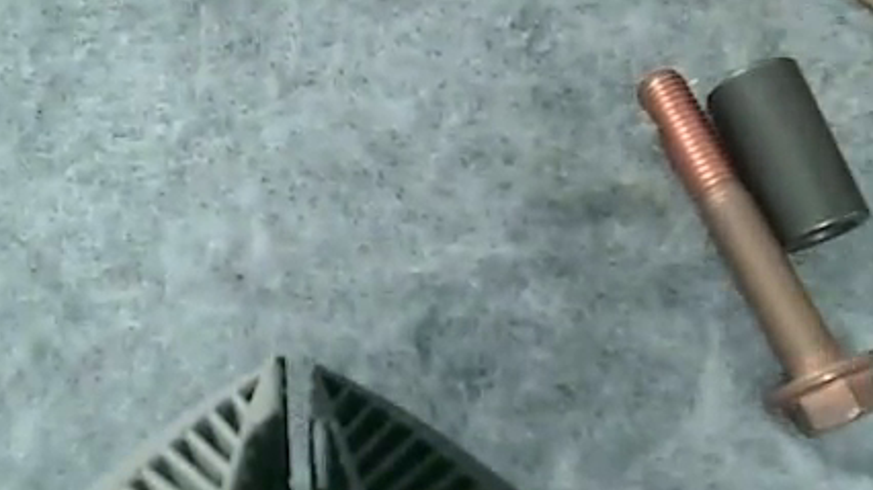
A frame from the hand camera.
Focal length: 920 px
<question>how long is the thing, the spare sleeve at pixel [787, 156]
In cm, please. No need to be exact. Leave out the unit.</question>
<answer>4</answer>
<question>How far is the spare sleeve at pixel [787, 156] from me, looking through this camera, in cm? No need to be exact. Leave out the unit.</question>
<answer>17</answer>
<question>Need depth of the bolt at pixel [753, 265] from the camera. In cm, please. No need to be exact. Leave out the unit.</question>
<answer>17</answer>
